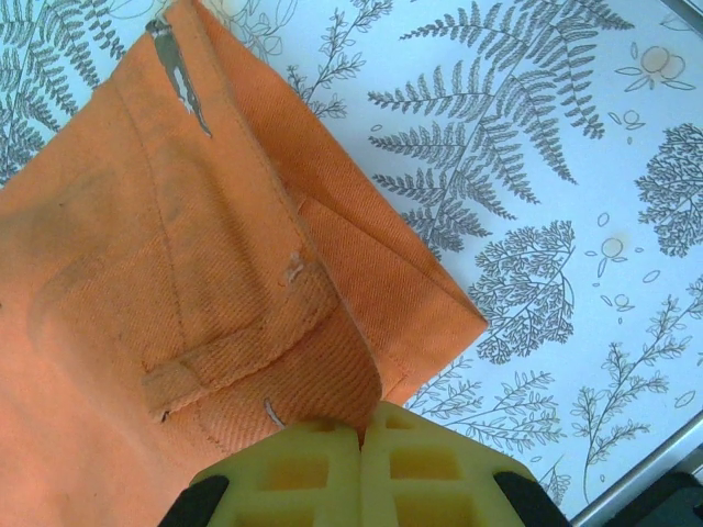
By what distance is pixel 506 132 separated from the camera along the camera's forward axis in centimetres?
19.2

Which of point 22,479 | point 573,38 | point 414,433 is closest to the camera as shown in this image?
point 414,433

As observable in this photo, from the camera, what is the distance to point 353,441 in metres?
0.073

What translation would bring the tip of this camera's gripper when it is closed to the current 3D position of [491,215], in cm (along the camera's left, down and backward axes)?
(-6.2, -5.8, -10.6)

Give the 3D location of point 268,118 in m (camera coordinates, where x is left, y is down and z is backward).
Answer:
(0.040, -0.067, -0.199)

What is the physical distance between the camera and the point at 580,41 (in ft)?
0.599

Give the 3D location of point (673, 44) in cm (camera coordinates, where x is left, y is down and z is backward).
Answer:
(-13.4, -9.2, -17.8)

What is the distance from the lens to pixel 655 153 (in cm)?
18.5

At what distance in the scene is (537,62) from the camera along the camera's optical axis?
18.6 cm

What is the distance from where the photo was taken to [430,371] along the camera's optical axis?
205 millimetres

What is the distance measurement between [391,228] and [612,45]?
0.122 meters

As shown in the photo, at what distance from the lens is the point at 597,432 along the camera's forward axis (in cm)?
20.9

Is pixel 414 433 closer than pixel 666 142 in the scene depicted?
Yes

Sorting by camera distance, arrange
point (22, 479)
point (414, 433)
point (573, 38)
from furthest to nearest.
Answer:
point (22, 479), point (573, 38), point (414, 433)

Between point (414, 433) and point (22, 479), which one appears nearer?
point (414, 433)

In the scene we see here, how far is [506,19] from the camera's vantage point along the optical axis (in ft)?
0.607

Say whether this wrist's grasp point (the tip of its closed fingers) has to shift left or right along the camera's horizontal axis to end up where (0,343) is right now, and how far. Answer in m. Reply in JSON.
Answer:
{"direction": "left", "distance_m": 0.164}

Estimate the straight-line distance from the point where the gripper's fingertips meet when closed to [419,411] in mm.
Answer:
137

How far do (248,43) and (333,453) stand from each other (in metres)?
0.195

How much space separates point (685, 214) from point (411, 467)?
188 millimetres

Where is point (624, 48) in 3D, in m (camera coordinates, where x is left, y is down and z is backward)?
(-0.115, -0.091, -0.181)

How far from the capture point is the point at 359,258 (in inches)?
7.80

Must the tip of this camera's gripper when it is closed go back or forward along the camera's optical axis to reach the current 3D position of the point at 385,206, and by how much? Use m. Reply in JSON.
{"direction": "forward", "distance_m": 0.105}

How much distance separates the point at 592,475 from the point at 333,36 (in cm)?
24.8

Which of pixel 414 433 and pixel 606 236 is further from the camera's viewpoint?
pixel 606 236

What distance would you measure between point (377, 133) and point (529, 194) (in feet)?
0.249

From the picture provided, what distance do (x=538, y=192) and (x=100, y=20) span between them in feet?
0.749
